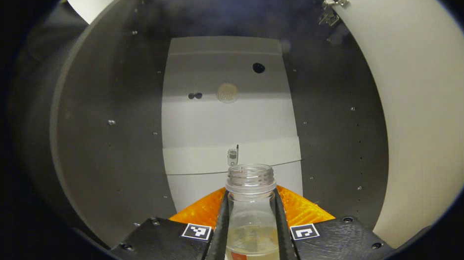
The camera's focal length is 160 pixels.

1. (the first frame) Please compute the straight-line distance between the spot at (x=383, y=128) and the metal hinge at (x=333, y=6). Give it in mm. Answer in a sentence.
The spot at (x=383, y=128) and the metal hinge at (x=333, y=6) sit about 264 mm from each other.
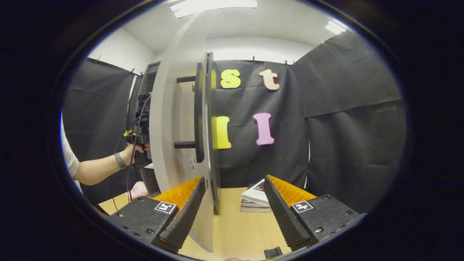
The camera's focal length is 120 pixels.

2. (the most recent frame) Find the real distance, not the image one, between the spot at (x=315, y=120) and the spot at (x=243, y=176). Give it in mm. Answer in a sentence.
The actual distance between the spot at (x=315, y=120) and the spot at (x=243, y=176) is close to 813 mm.
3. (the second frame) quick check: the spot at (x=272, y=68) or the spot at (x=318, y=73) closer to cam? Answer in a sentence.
Between the spot at (x=272, y=68) and the spot at (x=318, y=73), the one closer to the camera is the spot at (x=318, y=73).
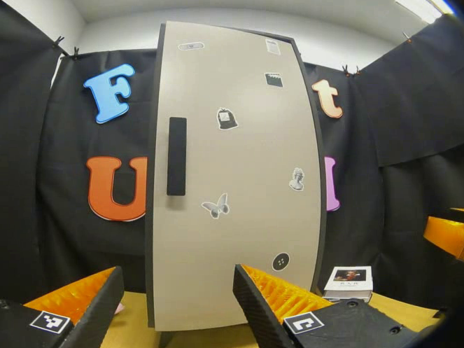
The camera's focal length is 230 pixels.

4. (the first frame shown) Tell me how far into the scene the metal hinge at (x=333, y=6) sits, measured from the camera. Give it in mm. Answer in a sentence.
Relative to the camera, the metal hinge at (x=333, y=6) sits at a depth of 155 mm.
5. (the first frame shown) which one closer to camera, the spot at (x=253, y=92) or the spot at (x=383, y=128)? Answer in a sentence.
Comparing the spot at (x=253, y=92) and the spot at (x=383, y=128), the smaller distance from the camera belongs to the spot at (x=383, y=128).
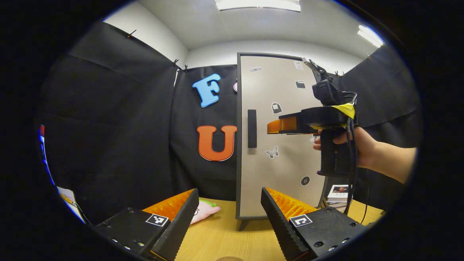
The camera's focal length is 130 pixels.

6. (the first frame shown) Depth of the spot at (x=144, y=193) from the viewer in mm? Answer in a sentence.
The camera is separated from the spot at (x=144, y=193) by 225 mm.
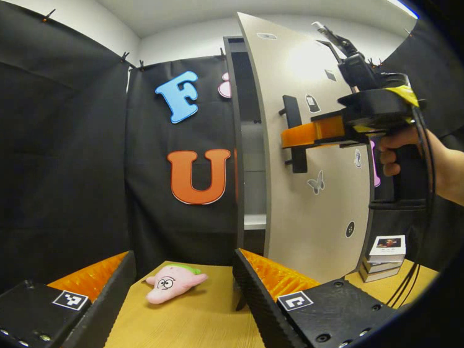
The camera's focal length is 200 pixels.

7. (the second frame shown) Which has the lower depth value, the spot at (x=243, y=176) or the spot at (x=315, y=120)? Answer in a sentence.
Of the spot at (x=243, y=176) and the spot at (x=315, y=120), the shallower in depth is the spot at (x=315, y=120).
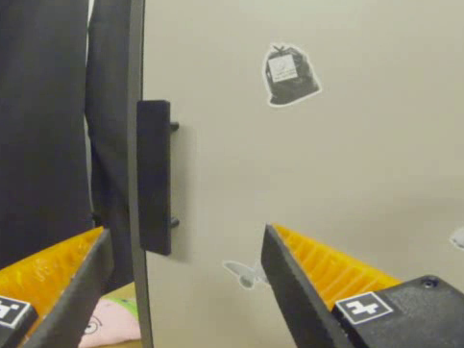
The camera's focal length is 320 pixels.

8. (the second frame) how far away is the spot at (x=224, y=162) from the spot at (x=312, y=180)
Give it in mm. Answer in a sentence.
distance from the spot at (x=312, y=180) to the spot at (x=224, y=162) is roughly 844 mm
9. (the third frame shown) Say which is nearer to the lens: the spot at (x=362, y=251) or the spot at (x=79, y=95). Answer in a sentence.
Of the two, the spot at (x=362, y=251) and the spot at (x=79, y=95), the one nearest the camera is the spot at (x=79, y=95).
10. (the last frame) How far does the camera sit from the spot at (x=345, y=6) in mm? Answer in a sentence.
The scene depth at the spot at (x=345, y=6) is 180 mm.
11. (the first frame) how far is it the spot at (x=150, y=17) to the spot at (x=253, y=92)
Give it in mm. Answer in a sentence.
The actual distance between the spot at (x=150, y=17) and the spot at (x=253, y=92) is close to 329 mm.
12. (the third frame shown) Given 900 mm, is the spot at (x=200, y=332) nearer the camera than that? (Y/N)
Y.
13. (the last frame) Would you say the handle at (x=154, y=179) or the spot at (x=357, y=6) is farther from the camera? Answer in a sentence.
Comparing how far the handle at (x=154, y=179) and the spot at (x=357, y=6) are from the camera, the farther is the handle at (x=154, y=179).
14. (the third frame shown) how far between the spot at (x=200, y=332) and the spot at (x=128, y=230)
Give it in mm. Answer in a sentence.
The Euclidean distance from the spot at (x=200, y=332) to the spot at (x=128, y=230) measures 525 mm.
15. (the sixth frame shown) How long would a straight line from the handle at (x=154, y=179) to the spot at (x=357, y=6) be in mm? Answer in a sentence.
Taking depth into account, the handle at (x=154, y=179) and the spot at (x=357, y=6) are 223 mm apart.
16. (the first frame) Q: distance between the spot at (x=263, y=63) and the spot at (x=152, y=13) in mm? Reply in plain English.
Straight-line distance, the spot at (x=263, y=63) to the spot at (x=152, y=13): 332 mm.
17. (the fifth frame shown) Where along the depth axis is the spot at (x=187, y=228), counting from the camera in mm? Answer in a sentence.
Relative to the camera, the spot at (x=187, y=228) sits at a depth of 914 mm.
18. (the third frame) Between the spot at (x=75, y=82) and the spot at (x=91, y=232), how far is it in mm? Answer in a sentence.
The real-world distance between the spot at (x=91, y=232) and the spot at (x=75, y=82) is approximately 880 mm.
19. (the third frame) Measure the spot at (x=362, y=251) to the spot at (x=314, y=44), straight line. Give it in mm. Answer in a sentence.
Measured in 3D, the distance from the spot at (x=362, y=251) to the spot at (x=314, y=44) is 1828 mm.
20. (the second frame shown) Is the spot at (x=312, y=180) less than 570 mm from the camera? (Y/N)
N.
